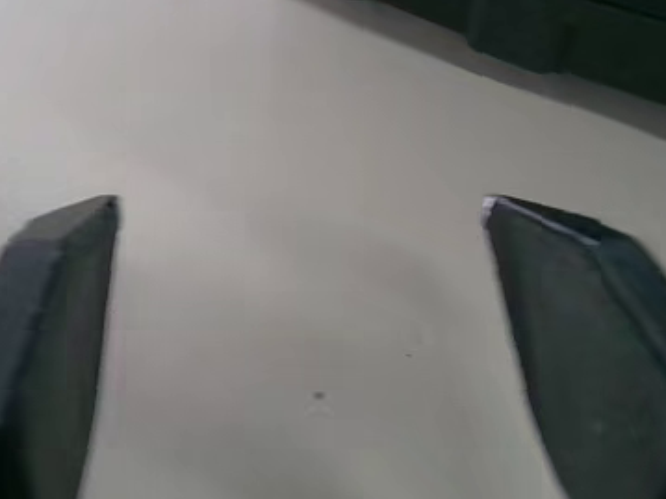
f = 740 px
The distance between the lens and the surface at (644, 47) is 5.3 in.
In this image, the depth of the surface at (351, 69) is roughly 5.8 in.
Seen from the camera, the surface at (527, 399) lies at a depth of 3.6 in.
